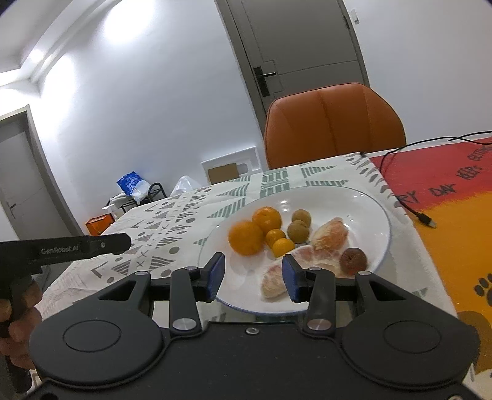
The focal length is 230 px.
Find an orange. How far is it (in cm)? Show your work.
Location: (245, 235)
Edge pixels: (228, 238), (263, 238)
Span in pixels = 263 − 228 = 35 px
Physical span ≈ 4.2 cm
Distance = focal length × physical span ÷ span in pixels = 230 × 4.2 ÷ 35 = 27.6 cm
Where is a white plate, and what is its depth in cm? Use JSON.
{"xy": [364, 217], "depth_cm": 23.2}
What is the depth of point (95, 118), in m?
1.748
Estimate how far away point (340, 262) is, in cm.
19.2
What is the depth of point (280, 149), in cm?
68.1
